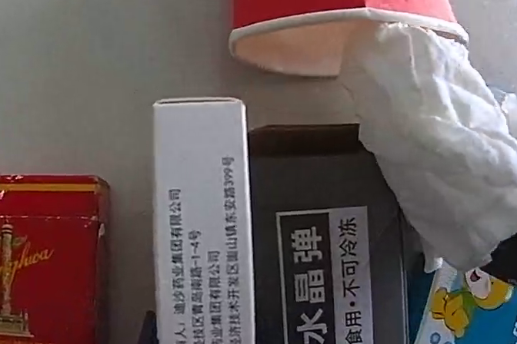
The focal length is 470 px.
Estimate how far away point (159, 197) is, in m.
0.097
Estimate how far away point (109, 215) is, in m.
0.156
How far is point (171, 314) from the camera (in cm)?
9.5
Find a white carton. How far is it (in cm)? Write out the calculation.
Pixel: (204, 271)
Opposite edges: (155, 291), (253, 287)
Apparent size = √((253 - 155)² + (291 - 287)²) = 98 px
Real size ≈ 2.0 cm
Depth = focal length · real size / apparent size = 470 · 2.0 / 98 = 9.6 cm
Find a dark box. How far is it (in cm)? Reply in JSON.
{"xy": [326, 287], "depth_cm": 13.2}
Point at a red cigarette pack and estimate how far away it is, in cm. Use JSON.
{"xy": [15, 303], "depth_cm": 12.9}
